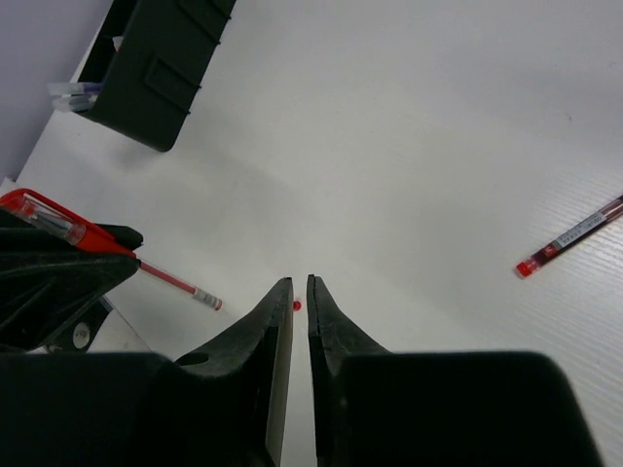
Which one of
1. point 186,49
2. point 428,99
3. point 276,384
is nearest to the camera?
point 276,384

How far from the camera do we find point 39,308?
201 millimetres

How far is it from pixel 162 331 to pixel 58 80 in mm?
496

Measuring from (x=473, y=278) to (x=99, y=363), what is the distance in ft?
0.872

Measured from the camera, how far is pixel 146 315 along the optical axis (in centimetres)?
40.5

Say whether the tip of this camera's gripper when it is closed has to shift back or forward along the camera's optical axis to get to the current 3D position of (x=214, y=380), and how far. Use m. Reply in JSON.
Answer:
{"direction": "back", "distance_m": 0.107}

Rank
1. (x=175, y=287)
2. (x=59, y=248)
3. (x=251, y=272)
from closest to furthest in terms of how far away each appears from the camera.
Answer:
(x=59, y=248), (x=251, y=272), (x=175, y=287)

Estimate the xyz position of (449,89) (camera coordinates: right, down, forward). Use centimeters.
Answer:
(10.9, -11.8, 30.7)

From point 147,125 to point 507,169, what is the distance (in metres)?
0.357

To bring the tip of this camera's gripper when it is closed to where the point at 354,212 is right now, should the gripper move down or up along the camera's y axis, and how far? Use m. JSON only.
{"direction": "up", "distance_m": 0.039}

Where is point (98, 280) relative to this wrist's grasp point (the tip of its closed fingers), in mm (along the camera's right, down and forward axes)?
(-107, 4, 50)

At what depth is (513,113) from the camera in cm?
27.9

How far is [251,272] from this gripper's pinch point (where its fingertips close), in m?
0.212

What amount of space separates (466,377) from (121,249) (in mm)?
206

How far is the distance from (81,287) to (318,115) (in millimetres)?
250

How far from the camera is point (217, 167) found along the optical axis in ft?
1.337

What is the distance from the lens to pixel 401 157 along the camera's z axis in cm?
31.3

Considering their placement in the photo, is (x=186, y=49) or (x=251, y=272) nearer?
(x=251, y=272)

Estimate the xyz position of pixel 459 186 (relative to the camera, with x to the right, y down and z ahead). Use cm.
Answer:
(10.9, -3.7, 28.5)

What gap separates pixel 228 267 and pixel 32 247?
186 millimetres

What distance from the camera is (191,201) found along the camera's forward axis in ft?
1.359

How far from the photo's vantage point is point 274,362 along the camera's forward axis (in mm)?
97

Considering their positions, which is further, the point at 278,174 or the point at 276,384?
the point at 278,174

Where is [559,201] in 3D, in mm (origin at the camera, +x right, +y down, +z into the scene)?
(162, -23, 252)

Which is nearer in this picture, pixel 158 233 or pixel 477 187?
pixel 477 187

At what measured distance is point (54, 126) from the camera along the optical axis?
59.8 cm

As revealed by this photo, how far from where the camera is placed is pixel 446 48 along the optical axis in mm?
316
